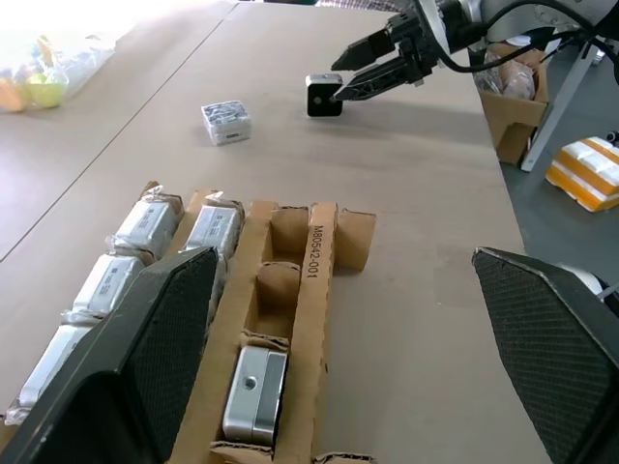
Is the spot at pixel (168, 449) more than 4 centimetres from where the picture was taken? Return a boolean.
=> true
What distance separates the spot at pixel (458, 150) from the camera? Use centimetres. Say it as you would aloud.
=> thirty-seven centimetres
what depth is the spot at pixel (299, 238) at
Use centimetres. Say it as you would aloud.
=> twenty-six centimetres
